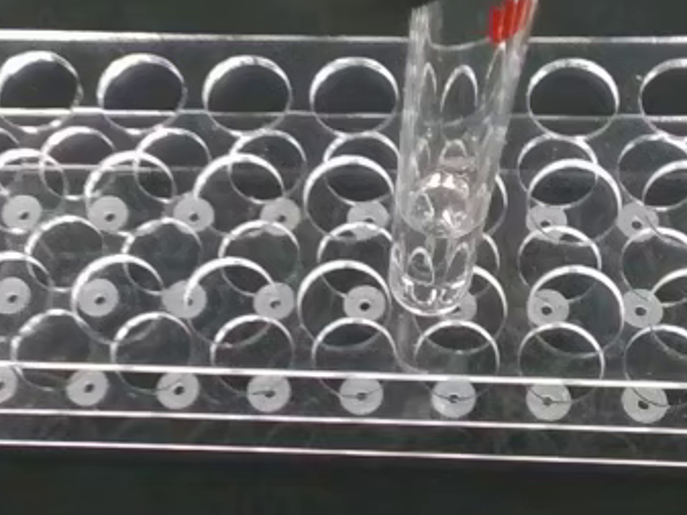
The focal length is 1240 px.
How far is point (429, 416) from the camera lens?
315 millimetres

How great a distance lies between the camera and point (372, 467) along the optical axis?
1.044 feet

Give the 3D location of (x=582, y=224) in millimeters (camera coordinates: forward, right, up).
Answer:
(325, 62, 8)

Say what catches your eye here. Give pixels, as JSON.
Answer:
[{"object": "clear glass test tube", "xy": [449, 147]}]

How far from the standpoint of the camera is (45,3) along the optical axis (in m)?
0.379

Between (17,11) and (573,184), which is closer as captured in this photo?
(573,184)

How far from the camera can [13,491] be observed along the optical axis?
32.2 cm

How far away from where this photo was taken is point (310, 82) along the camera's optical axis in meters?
0.339

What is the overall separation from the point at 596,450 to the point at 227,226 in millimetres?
113

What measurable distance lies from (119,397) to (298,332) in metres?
0.050

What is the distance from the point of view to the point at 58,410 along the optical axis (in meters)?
0.325

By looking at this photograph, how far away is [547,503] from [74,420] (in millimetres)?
124

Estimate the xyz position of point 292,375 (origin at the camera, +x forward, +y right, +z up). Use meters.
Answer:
(0.320, -0.013, -0.031)

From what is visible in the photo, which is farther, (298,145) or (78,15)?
(78,15)

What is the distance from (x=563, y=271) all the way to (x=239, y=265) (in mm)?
85

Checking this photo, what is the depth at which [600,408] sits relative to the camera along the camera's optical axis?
31.4cm

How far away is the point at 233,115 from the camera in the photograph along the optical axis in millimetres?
336
